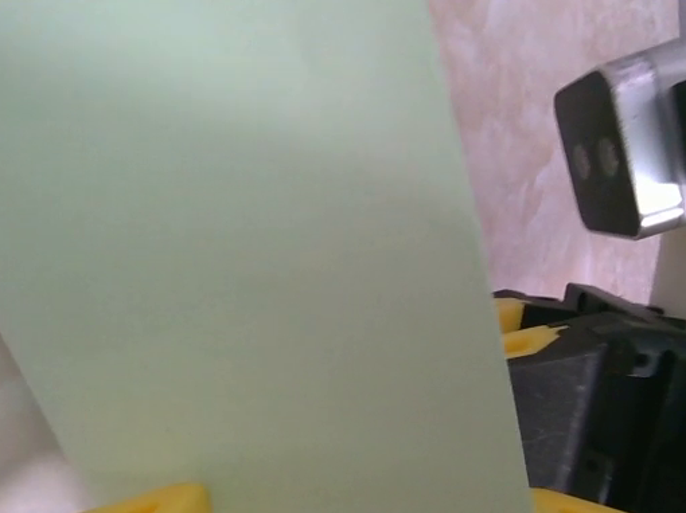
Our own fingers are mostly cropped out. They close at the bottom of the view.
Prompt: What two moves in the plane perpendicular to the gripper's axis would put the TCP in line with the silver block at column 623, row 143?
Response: Shift 2.0 in to the right and 2.3 in up.

